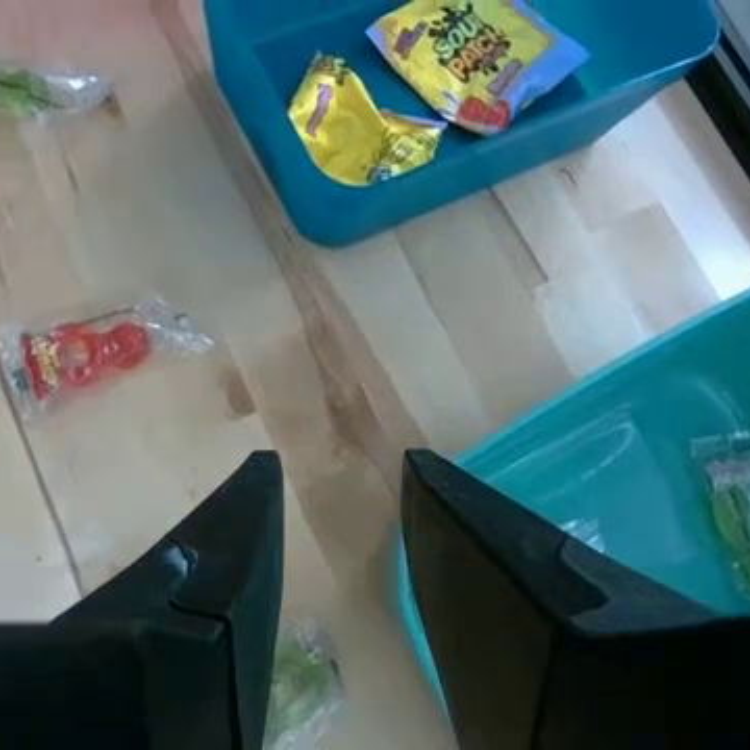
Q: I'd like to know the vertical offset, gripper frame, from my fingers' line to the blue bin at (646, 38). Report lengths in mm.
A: 89 mm up in the tool frame.
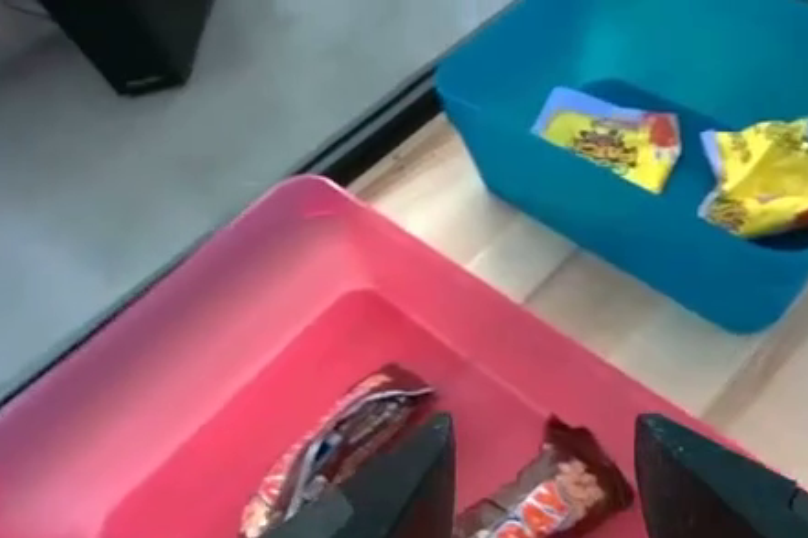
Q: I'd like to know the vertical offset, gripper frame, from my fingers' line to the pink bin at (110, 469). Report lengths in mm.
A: 89 mm down in the tool frame.
